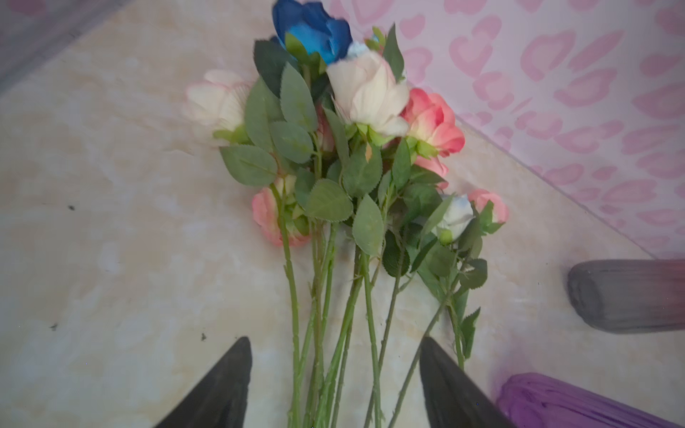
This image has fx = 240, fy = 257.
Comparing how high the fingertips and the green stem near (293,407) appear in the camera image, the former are higher.
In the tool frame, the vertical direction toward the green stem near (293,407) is down.
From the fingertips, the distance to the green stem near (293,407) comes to 13.1cm.
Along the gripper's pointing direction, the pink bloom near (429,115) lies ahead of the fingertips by 22.0cm.
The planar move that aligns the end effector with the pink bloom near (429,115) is 11.0cm right and 6.0cm up.
